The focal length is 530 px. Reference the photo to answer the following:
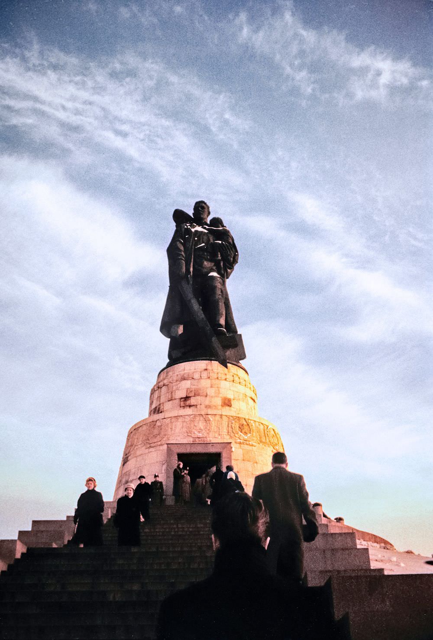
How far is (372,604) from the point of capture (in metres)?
4.46

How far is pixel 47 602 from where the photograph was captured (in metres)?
6.33

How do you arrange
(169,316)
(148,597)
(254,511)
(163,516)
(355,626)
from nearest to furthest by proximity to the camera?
(254,511), (355,626), (148,597), (163,516), (169,316)

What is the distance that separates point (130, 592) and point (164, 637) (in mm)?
5011

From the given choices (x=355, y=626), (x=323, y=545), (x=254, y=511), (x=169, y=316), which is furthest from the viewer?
(x=169, y=316)

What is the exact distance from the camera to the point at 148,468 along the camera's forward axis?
55.4 feet

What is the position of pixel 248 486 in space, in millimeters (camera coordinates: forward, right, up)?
(16000, 962, -5041)

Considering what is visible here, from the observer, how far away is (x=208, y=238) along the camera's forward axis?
21.3m

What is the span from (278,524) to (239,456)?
11692mm

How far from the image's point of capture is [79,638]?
5.45 meters

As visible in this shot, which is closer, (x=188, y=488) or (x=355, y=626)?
(x=355, y=626)

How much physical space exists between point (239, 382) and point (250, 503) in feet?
54.9

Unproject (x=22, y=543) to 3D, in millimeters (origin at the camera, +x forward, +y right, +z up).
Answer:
(9070, -3329, -3830)

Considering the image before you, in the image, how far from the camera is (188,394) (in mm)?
18266

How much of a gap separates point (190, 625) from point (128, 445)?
1705cm

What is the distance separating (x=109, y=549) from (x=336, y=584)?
5381 millimetres

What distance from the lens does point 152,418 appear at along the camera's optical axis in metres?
18.3

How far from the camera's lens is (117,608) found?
618 cm

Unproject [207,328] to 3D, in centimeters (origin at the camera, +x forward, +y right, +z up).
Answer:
(1945, -33, -30)

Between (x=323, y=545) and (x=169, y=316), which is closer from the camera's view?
(x=323, y=545)

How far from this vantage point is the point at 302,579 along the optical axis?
5.29 metres

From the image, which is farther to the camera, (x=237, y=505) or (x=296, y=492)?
(x=296, y=492)

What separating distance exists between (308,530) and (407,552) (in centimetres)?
912
